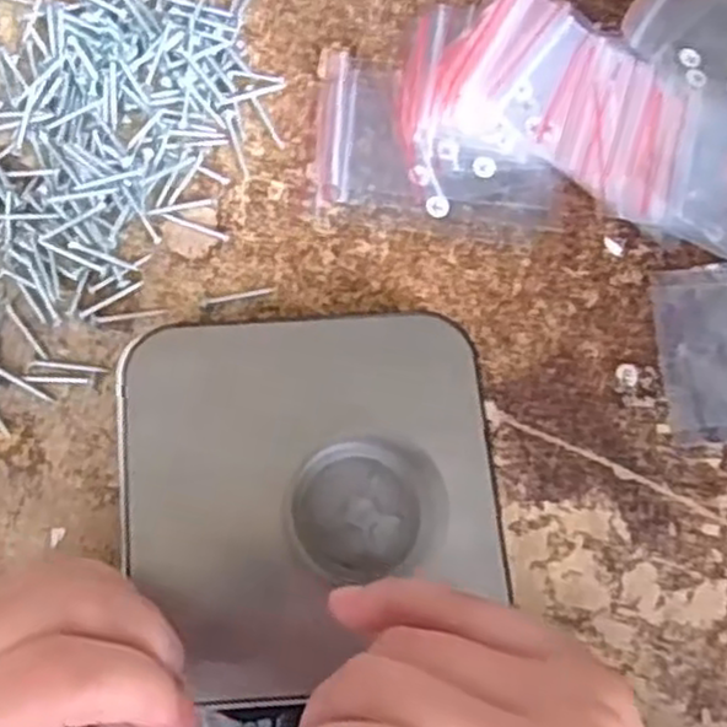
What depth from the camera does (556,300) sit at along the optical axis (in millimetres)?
403

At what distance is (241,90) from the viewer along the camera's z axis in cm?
39.4

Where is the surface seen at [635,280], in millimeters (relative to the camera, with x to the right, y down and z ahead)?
(118, -39, 409)

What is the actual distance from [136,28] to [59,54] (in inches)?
1.51

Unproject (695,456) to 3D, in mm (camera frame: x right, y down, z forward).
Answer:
(137, 38, 398)

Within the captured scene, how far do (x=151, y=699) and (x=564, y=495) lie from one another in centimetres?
23.3

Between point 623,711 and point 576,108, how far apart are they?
0.286m

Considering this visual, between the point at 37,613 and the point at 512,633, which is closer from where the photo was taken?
the point at 37,613

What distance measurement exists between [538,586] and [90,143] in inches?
10.68

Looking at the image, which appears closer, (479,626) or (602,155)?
(479,626)

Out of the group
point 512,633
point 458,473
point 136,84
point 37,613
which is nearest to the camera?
point 37,613

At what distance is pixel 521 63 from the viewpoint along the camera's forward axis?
1.353 ft

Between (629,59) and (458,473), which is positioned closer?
(458,473)

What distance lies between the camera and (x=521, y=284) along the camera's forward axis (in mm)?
402

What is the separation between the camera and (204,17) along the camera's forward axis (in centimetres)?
39.6

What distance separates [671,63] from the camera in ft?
1.406

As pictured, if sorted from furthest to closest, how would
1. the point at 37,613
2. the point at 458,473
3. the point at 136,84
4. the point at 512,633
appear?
1. the point at 136,84
2. the point at 458,473
3. the point at 512,633
4. the point at 37,613

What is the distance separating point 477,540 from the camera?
0.338 meters

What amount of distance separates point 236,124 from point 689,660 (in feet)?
0.969

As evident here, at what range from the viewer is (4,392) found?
350 millimetres

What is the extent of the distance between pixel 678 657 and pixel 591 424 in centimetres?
9.6

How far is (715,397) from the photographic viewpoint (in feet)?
1.330

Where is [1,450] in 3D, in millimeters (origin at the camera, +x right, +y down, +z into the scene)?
(-152, 36, 347)
